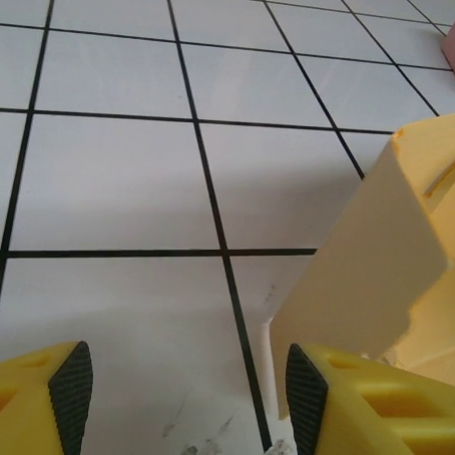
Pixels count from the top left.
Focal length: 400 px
**In a left-to-right scan of the image, is the yellow paper box near x=404, y=284 met after or before the midpoint?**
after

**Starting from the middle of the photo, should the arm slide left or right to avoid the yellow paper box near x=404, y=284?**
left

